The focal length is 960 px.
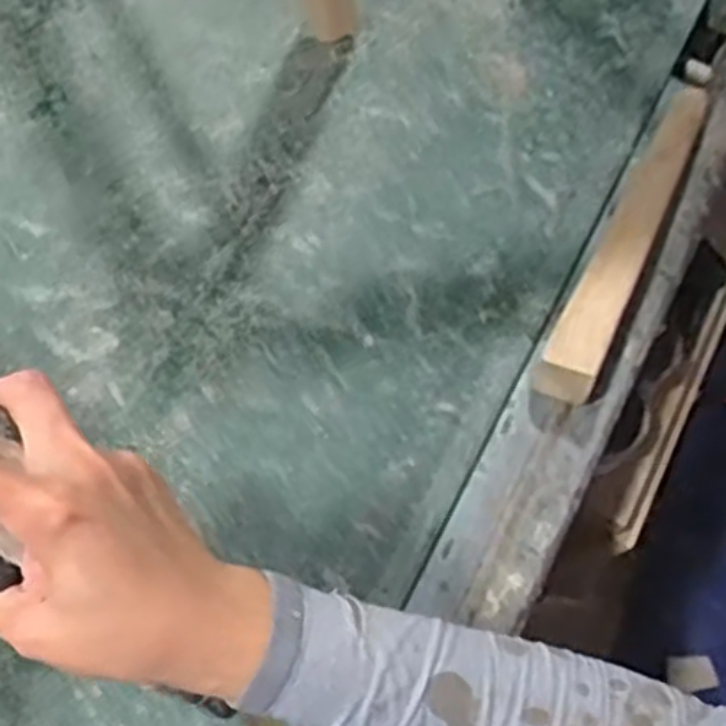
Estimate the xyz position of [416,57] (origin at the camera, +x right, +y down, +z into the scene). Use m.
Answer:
(0.043, -0.274, 0.948)

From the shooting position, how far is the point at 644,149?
92.5 centimetres

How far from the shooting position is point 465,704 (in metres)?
0.352

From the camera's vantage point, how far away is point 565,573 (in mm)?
1497

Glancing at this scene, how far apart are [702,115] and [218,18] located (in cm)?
44.3

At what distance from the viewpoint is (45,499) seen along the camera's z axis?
0.302 meters

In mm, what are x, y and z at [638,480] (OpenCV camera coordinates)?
(248, 112, 908)

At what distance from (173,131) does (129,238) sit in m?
0.118

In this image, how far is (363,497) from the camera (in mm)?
712

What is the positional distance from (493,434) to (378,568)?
148mm

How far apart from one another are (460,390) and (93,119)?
0.399 m

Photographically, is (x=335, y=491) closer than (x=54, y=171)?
Yes

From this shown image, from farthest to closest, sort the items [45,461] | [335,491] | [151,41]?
[151,41] > [335,491] > [45,461]

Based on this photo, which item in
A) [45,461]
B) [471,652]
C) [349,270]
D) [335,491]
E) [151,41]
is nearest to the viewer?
[45,461]

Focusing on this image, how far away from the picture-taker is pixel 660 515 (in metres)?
1.543

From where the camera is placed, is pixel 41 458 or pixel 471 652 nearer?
pixel 41 458

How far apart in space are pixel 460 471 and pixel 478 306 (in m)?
0.154

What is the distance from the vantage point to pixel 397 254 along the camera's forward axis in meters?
0.831

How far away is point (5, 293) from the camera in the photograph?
753 mm

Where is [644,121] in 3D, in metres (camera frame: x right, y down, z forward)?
(0.242, -0.206, 0.929)

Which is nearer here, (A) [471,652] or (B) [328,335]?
(A) [471,652]

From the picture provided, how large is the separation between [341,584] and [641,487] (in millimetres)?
363

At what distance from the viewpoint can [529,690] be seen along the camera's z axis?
1.187 ft
